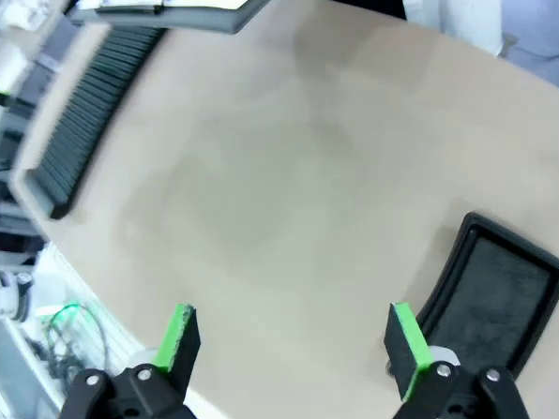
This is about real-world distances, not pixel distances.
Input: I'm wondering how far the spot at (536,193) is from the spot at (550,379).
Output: 8.5 inches
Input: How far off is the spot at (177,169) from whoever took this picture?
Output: 18.8 inches
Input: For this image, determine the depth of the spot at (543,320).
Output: 10.1 inches
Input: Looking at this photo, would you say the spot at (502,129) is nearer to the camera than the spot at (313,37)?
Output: Yep
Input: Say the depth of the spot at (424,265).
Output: 13.4 inches
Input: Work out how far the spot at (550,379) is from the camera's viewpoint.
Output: 10.1 inches
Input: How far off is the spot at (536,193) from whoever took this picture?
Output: 12.0 inches
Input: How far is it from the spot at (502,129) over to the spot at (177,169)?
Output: 17.3 inches
